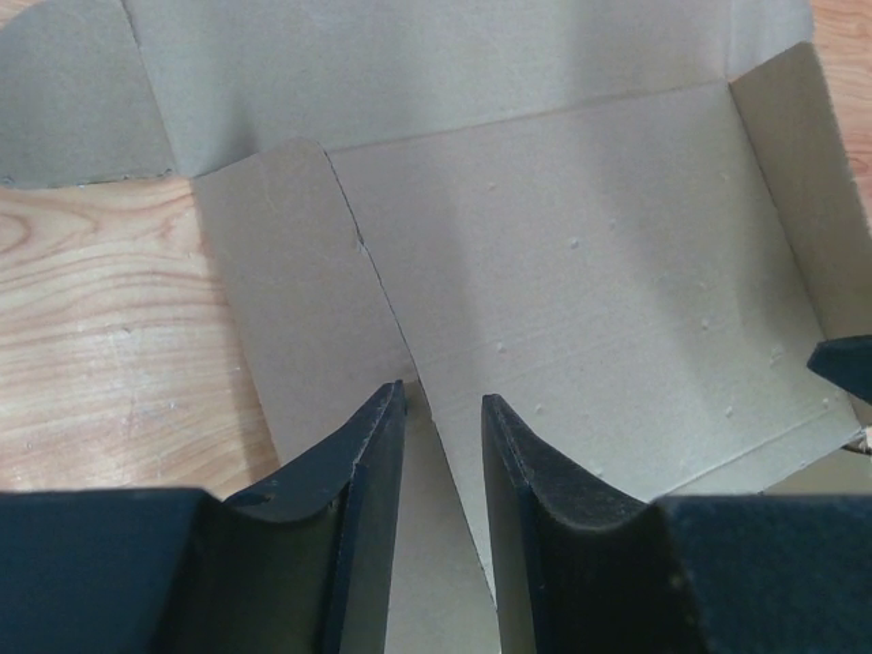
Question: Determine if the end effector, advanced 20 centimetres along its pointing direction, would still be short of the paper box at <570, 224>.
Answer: no

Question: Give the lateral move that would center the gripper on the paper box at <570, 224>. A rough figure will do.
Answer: 5 centimetres right

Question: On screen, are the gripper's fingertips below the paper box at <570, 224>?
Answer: yes

